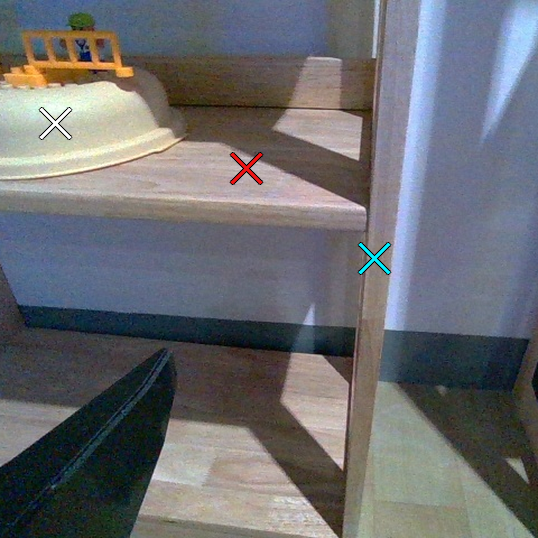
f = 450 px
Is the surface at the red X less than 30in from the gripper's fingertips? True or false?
True

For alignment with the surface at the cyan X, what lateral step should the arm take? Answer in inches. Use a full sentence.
For the fingers to line up with the surface at the cyan X, the hand should shift 1.2in right.

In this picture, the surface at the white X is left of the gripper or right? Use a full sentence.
To line up with the surface at the white X, the gripper must shift left.

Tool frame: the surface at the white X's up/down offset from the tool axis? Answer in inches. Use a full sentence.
In the end effector frame, the vertical misalignment between the approach axis and the surface at the white X is 0.3in up.

